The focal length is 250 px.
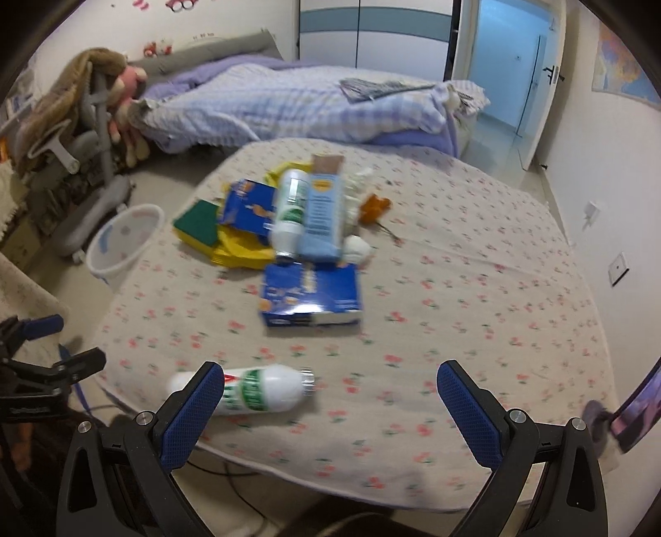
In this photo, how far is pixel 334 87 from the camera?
524 mm

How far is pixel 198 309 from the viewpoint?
0.801 feet

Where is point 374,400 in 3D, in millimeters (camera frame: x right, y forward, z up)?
(35, 197, -90)

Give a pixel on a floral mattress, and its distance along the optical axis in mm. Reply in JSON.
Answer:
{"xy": [455, 264], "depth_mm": 298}

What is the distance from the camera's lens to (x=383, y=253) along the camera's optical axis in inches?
11.79

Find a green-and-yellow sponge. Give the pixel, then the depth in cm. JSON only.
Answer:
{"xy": [196, 225], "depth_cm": 28.1}

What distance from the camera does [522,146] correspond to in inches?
66.77

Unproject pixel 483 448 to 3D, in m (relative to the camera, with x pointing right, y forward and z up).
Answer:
(0.049, 0.060, -0.051)

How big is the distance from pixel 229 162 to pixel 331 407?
1.723ft

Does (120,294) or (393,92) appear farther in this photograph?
(393,92)

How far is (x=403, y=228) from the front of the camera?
33.0 cm

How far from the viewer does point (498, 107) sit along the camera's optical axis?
2450 mm

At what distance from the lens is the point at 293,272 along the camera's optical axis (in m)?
0.245

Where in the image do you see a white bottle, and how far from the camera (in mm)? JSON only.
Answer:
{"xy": [256, 390], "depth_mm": 165}

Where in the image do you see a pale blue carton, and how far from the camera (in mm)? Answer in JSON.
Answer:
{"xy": [324, 215], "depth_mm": 242}

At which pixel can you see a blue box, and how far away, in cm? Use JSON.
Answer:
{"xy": [312, 300], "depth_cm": 22.8}

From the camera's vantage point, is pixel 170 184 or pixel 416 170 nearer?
pixel 416 170

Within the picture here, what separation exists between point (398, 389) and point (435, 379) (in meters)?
0.038

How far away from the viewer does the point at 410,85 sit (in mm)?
418

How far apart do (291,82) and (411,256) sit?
719 millimetres

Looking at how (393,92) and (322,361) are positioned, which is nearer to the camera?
(322,361)

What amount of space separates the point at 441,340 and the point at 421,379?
0.048m

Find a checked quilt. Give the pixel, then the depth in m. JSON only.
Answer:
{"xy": [298, 103], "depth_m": 0.545}
